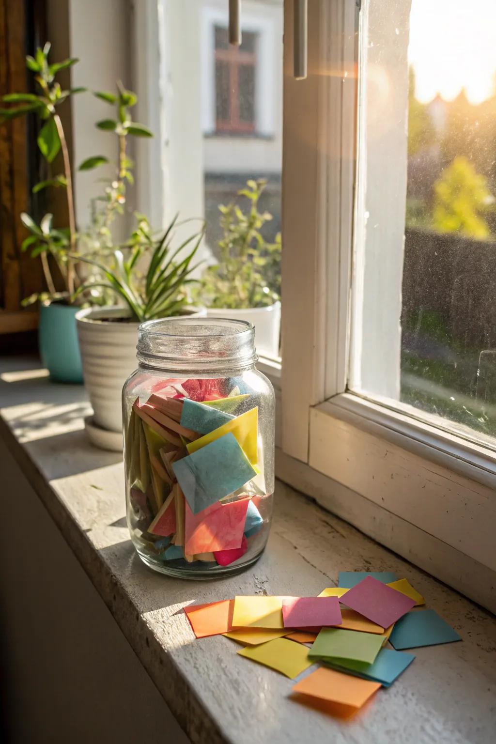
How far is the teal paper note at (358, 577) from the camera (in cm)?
59.2
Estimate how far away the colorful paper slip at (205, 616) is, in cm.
53.3
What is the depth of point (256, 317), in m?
1.007
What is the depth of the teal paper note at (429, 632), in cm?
51.6
